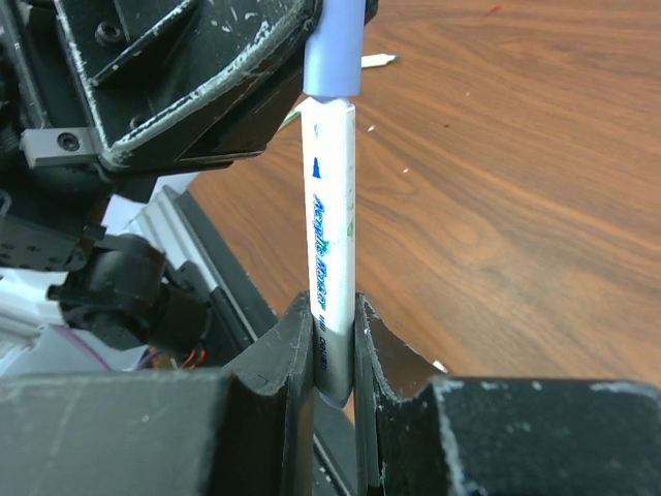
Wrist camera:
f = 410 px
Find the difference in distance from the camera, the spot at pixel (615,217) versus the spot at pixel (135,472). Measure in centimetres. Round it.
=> 26
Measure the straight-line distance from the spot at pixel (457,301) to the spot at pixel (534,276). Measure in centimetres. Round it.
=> 6
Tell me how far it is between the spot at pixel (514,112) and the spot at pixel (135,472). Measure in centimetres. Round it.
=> 42
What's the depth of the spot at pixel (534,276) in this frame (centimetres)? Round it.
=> 30
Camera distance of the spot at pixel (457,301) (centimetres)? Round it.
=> 32
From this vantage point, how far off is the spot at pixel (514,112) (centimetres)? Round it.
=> 37
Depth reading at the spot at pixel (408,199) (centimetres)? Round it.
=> 39
